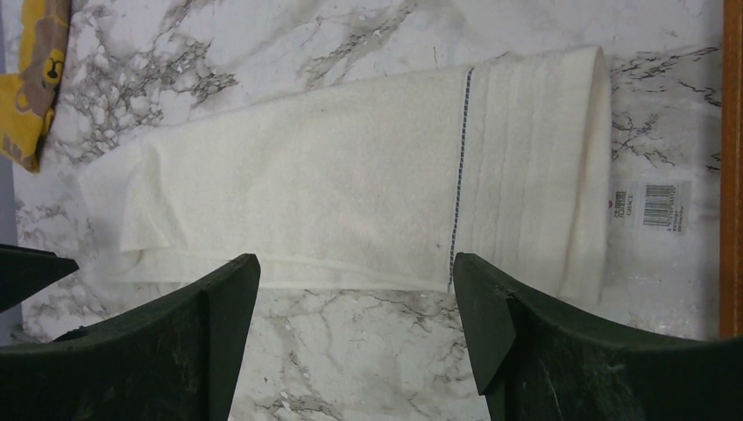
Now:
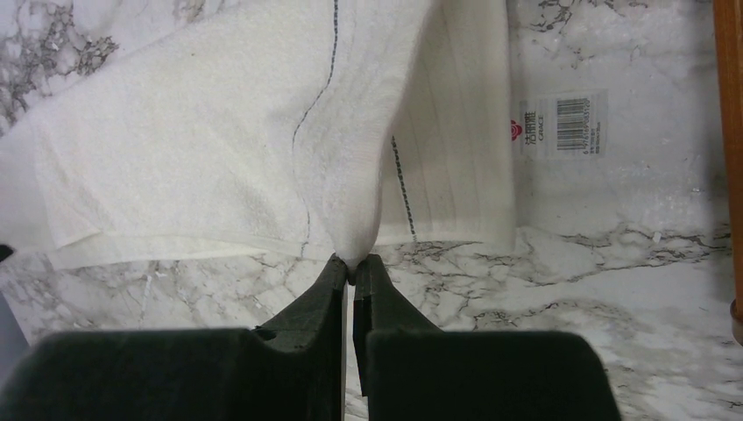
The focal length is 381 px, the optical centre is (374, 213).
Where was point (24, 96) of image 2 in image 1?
[132, 99]
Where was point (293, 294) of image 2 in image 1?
[326, 323]
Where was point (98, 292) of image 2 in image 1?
[125, 281]
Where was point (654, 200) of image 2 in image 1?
[661, 308]
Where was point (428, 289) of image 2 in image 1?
[455, 344]
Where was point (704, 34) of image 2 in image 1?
[712, 194]
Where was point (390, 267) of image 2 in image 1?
[425, 317]
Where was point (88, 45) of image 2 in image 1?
[210, 75]
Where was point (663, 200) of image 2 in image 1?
[668, 309]
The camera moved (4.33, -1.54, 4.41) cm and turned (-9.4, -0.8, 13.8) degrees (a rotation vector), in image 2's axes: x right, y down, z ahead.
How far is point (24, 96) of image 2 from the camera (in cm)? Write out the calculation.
Match in image 1: (132, 99)
Lens distortion: small
Without the rotation = (132, 99) rotated by (9.4, 0.8, -13.8) degrees = (99, 94)
Disparity in x = 99 − 24 = 75 px
Pixels from centre = 99 − 374 = -275 px
Depth = (focal length × move right − pixels from centre × move ahead) ÷ disparity = (381 × 4.33 − (-275) × 4.41) ÷ 75 = (1649.73 − (-1212.75)) ÷ 75 = 2862.48 ÷ 75 = 38.2 cm
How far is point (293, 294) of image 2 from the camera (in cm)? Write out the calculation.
Match in image 1: (326, 323)
Lens distortion: small
Without the rotation = (326, 323) rotated by (9.4, 0.8, -13.8) degrees = (352, 266)
Disparity in x = 352 − 293 = 59 px
Pixels from centre = 352 − 374 = -22 px
Depth = (focal length × move right − pixels from centre × move ahead) ÷ disparity = (381 × 4.33 − (-22) × 4.41) ÷ 59 = (1649.73 − (-97.02)) ÷ 59 = 1746.75 ÷ 59 = 29.6 cm
